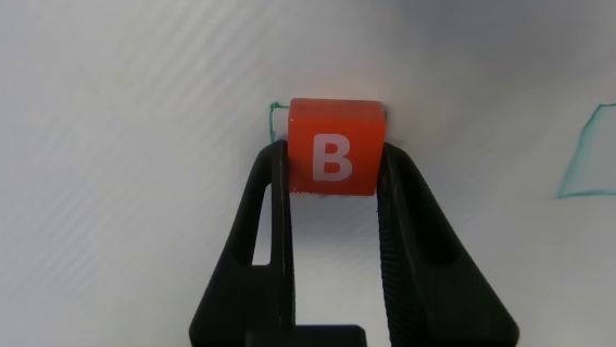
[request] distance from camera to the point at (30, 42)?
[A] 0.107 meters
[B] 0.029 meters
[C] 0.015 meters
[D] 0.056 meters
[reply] A
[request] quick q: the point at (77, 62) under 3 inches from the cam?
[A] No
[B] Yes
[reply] A
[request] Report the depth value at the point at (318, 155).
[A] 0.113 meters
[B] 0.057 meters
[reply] A
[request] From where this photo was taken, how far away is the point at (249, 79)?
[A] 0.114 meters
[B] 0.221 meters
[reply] A
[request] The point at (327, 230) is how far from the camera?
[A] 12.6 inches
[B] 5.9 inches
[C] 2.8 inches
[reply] B
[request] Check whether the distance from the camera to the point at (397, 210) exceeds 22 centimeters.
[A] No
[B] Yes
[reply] A
